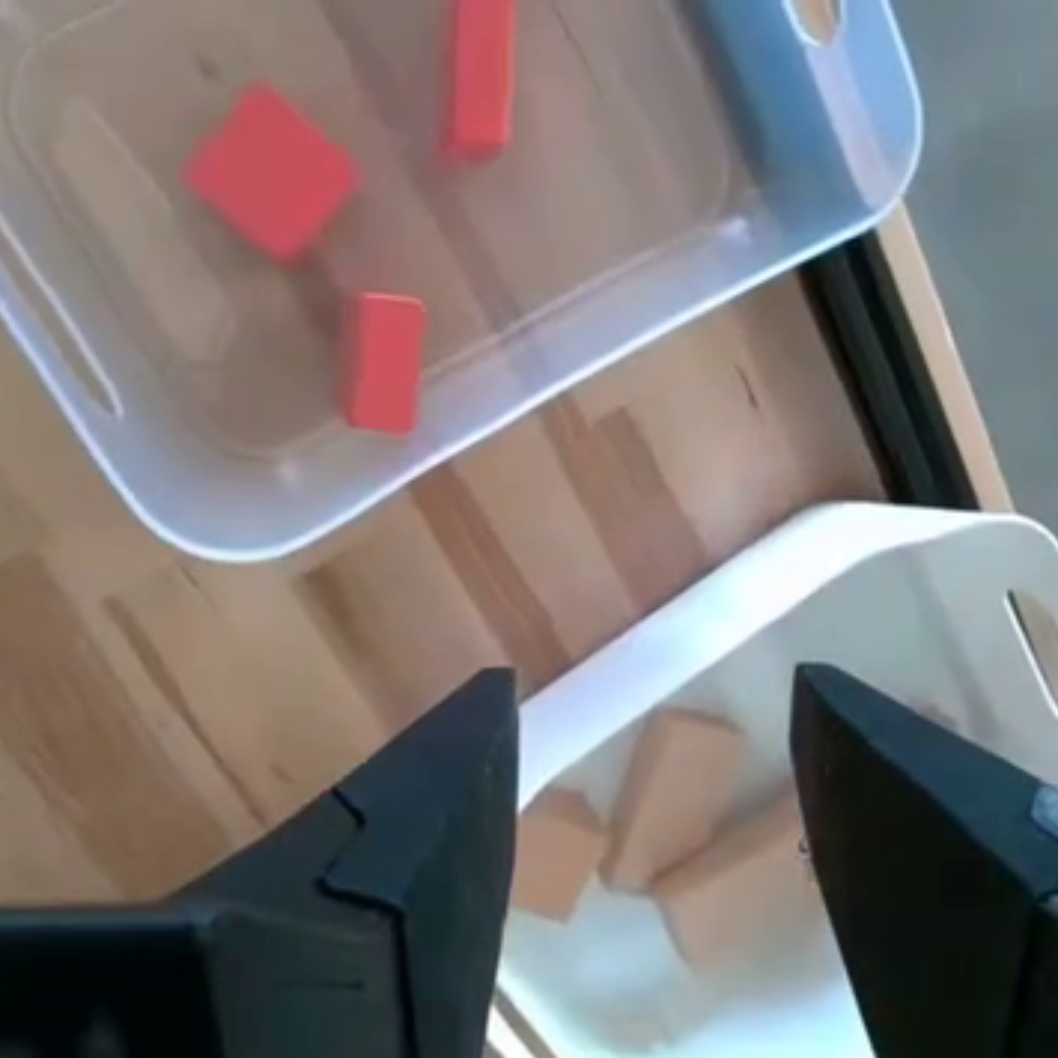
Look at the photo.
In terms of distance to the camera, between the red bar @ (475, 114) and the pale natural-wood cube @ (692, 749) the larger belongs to the pale natural-wood cube.
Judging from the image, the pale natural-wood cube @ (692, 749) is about 6 cm long.
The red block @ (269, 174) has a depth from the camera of 23 cm.
